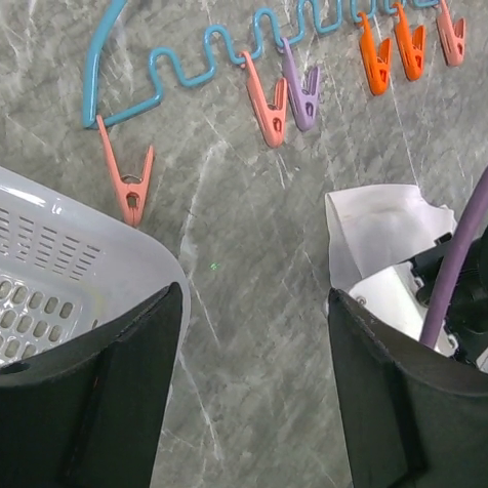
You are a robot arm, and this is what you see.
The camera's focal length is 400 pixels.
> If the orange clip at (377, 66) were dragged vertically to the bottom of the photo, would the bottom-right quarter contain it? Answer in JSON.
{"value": "yes"}
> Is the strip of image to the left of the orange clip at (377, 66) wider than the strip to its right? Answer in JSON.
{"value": "yes"}
